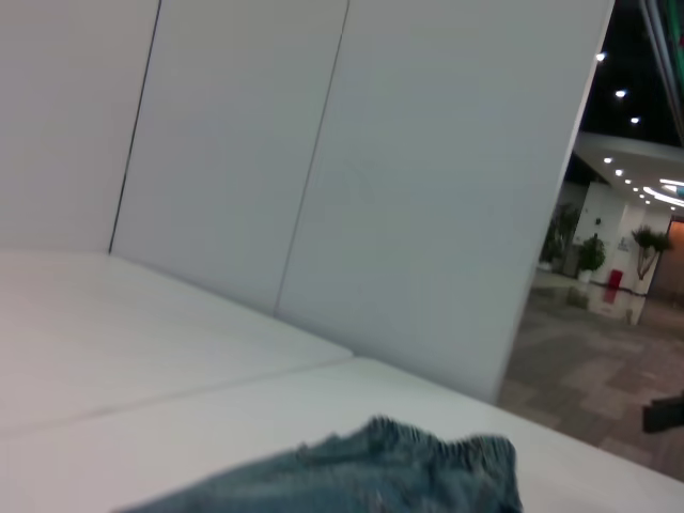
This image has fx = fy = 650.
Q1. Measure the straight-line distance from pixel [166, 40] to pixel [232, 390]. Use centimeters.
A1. 80.3 centimeters

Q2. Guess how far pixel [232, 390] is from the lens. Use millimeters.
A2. 695 millimeters

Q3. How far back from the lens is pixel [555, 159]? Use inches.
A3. 34.9 inches

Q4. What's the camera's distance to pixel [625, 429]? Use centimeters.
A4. 355.8 centimeters

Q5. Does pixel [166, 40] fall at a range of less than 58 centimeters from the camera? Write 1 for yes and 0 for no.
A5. 0

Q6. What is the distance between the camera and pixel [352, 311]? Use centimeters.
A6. 104.1 centimeters

